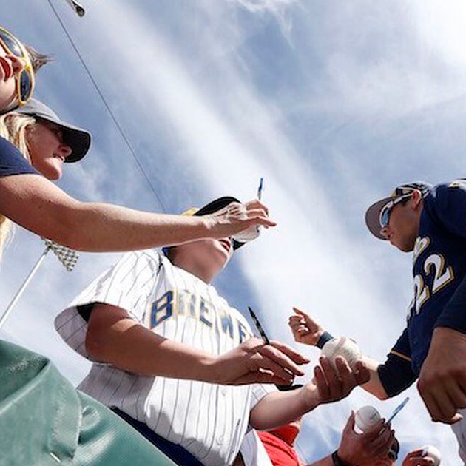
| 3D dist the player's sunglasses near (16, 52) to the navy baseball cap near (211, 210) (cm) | 70.2 |
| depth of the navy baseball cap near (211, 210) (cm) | 143.2 |
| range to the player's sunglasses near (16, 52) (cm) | 77.3 |
